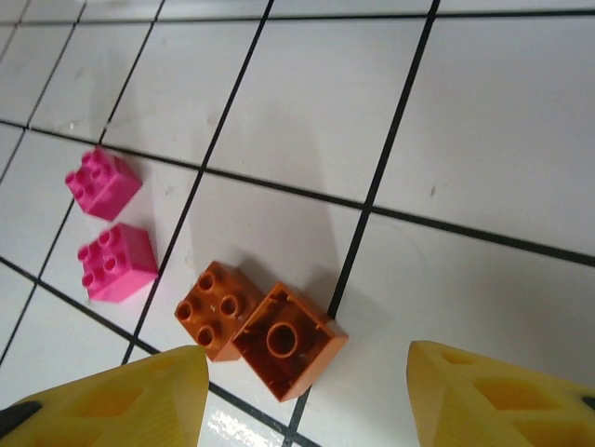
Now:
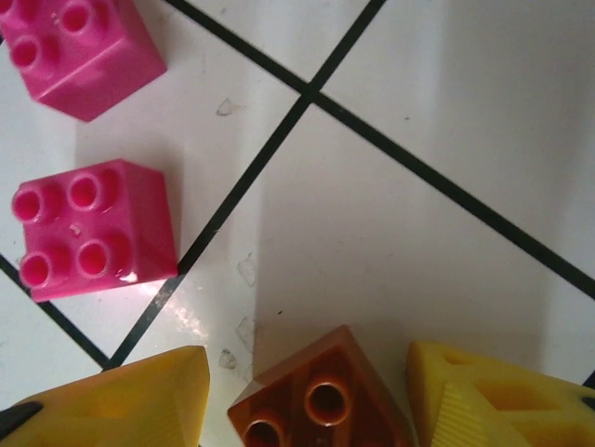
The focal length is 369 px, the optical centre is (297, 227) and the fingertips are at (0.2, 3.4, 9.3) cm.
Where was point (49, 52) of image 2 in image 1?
[89, 191]
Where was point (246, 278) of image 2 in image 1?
[189, 265]
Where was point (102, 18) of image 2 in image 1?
[108, 170]
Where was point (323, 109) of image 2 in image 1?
[209, 173]
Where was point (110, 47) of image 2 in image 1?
[112, 179]
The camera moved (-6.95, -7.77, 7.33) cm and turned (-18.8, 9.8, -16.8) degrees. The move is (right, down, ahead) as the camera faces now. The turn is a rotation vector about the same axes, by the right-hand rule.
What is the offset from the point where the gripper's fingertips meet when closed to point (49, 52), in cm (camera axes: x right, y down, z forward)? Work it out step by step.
In image 1: (89, 191)
Lens distortion: small
Without the rotation = (89, 191) rotated by (18.8, -9.8, 16.8) degrees = (6, -42)
Disparity in y = -42 - 52 = -94 px
Pixels from centre = -42 - 227 = -269 px
Depth = (focal length × move down - pixels from centre × move ahead) / disparity = (369 × (-7.77) - (-269) × 7.33) / (-94) = (-2867.13 - (-1971.77)) / (-94) = -895.36 / (-94) = 9.5 cm
Right of the camera = (x - centre x) × depth / focal length = (49 - 297) × 9.5 / 369 = -6.4 cm
Down from the camera = (y - centre y) × depth / focal length = (52 - 227) × 9.5 / 369 = -4.5 cm
Offset = (right, down, depth) - fingertips = (-6.4, -4.5, 9.5) - (0.2, 3.4, 9.3) = (-6.6, -7.9, 0.2) cm
Between the fingers? no
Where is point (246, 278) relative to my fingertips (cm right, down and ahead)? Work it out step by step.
In image 1: (189, 265)
Lens distortion: small
Without the rotation = (189, 265) rotated by (18.8, -9.8, 16.8) degrees = (123, 95)
Disparity in y = 95 - 278 = -183 px
Pixels from centre = 95 - 227 = -132 px
Depth = (focal length × move down - pixels from centre × move ahead) / disparity = (369 × (-7.77) - (-132) × 7.33) / (-183) = (-2867.13 - (-967.56)) / (-183) = -1899.57 / (-183) = 10.4 cm
Right of the camera = (x - centre x) × depth / focal length = (246 - 297) × 10.4 / 369 = -1.4 cm
Down from the camera = (y - centre y) × depth / focal length = (278 - 227) × 10.4 / 369 = 1.4 cm
Offset = (right, down, depth) - fingertips = (-1.4, 1.4, 10.4) - (0.2, 3.4, 9.3) = (-1.6, -2.0, 1.1) cm
Between the fingers? no
